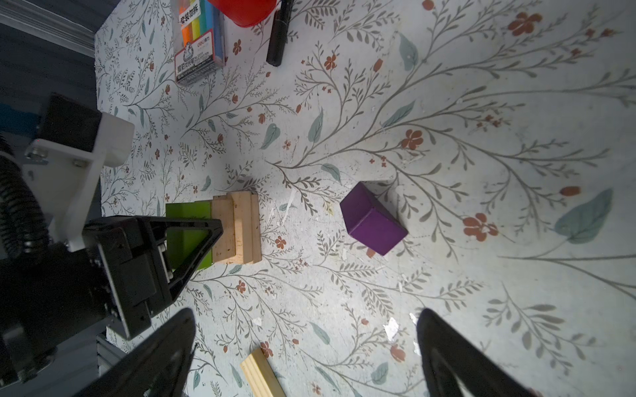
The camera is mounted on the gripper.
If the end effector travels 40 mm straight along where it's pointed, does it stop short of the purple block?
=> yes
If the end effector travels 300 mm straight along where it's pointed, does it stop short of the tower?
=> no
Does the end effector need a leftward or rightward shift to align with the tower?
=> left
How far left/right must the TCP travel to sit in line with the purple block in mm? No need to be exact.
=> right: 51 mm
